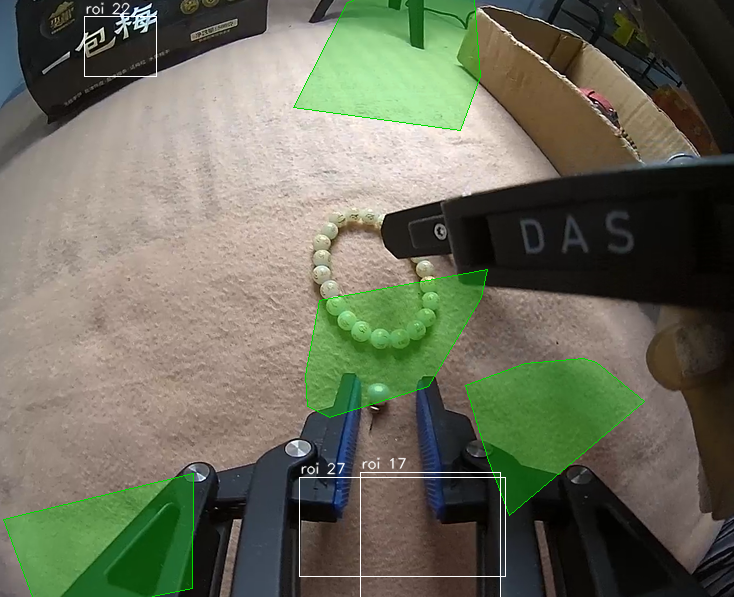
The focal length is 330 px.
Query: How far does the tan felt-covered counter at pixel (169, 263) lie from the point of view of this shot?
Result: about 13.5 centimeters
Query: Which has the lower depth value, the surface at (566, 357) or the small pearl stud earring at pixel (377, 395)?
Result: the small pearl stud earring at pixel (377, 395)
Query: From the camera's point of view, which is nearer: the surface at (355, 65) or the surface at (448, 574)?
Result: the surface at (448, 574)
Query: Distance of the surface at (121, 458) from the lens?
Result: about 9.8 centimeters
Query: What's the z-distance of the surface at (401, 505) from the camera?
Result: about 10.9 centimeters
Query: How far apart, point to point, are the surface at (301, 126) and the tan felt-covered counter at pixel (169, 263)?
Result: about 11.1 centimeters
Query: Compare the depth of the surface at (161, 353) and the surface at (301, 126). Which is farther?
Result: the surface at (301, 126)
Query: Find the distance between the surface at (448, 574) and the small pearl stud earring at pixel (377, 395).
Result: about 8.4 centimeters
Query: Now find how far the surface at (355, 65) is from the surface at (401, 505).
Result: about 28.9 centimeters
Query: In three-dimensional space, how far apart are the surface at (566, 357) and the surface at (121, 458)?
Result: about 21.0 centimeters
